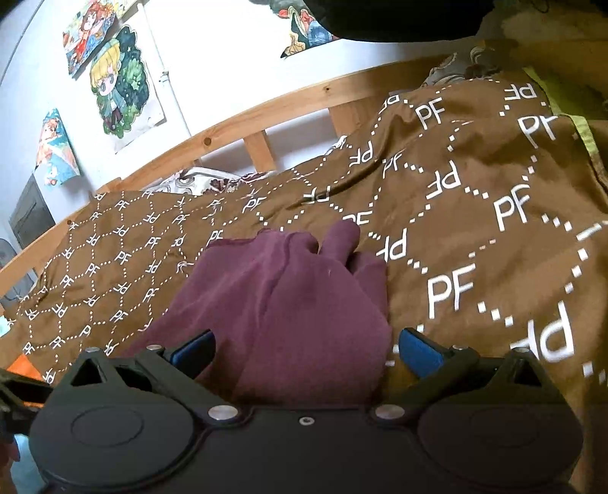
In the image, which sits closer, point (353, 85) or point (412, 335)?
point (412, 335)

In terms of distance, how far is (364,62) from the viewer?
18.18 inches

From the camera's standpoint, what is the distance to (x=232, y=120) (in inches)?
20.91

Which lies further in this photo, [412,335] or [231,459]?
[412,335]

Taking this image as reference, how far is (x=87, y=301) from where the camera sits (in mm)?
396

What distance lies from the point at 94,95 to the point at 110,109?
109mm

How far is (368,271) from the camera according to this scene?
0.619ft

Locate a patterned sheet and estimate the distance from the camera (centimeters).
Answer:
[198, 182], 59.3 centimeters

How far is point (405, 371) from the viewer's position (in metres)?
0.12

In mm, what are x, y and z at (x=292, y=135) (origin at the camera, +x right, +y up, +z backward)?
(-32, 265, -553)

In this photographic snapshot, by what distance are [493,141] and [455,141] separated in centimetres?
3.7

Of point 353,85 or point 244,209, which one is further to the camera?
point 353,85

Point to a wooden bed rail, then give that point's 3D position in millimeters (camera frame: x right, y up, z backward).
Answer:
(228, 125), at (-169, 292, -540)

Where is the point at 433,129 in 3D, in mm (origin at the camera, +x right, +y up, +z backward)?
(122, 129, -236)

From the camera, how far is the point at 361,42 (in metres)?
0.44

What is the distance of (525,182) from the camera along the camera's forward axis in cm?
14.4

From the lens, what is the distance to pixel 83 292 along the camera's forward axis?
0.41 meters

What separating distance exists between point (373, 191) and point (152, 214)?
46.7 centimetres

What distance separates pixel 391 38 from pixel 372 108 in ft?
0.71
